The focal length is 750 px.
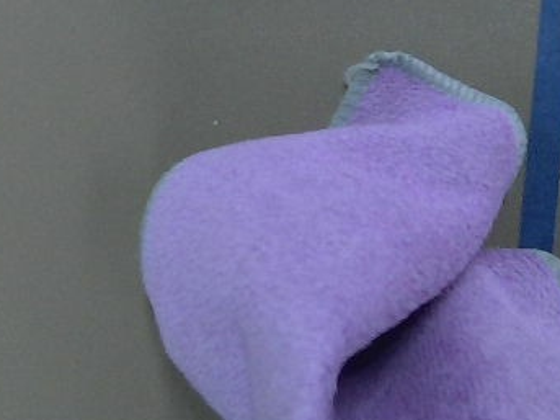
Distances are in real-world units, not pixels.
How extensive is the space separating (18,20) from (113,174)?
5.9cm

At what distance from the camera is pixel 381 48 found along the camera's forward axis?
22.5cm

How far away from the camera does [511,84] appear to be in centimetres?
21.9

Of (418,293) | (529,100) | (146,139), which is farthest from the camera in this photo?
(146,139)

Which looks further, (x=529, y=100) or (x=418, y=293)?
(x=529, y=100)

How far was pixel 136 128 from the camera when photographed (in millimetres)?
239

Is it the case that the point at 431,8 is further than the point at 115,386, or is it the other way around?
the point at 115,386

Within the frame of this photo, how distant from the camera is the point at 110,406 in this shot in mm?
245

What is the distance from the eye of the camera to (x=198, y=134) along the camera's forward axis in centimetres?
23.6

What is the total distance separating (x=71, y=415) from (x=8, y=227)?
63mm

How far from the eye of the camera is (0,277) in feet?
0.82

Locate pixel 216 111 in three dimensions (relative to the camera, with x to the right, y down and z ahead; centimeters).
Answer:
(-2.0, -3.1, 23.4)

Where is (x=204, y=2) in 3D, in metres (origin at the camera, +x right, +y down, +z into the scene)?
(-0.023, -0.065, 0.233)

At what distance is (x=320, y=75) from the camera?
22.8cm

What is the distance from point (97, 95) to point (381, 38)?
0.09m

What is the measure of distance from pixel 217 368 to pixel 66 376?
0.07 meters

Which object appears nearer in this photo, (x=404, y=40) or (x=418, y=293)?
(x=418, y=293)

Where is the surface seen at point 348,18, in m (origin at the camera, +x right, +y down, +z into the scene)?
(0.021, -0.058, 0.226)

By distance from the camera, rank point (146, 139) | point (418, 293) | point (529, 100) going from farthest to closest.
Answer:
1. point (146, 139)
2. point (529, 100)
3. point (418, 293)

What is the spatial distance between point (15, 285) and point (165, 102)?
0.08m

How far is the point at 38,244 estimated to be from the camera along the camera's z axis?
0.809 ft

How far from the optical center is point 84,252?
244mm
